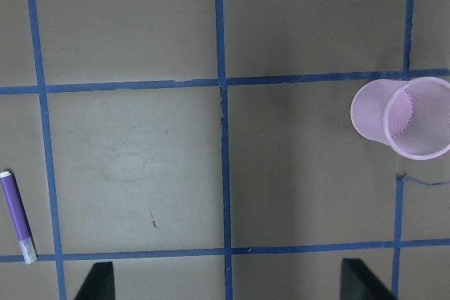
(1) How far is the purple pen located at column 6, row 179 in front of your fingers, counting only the direction they point? A rough figure will do.
Solution: ~34cm
(2) Which way is the purple pen, left or right of the gripper jaws?
Solution: left
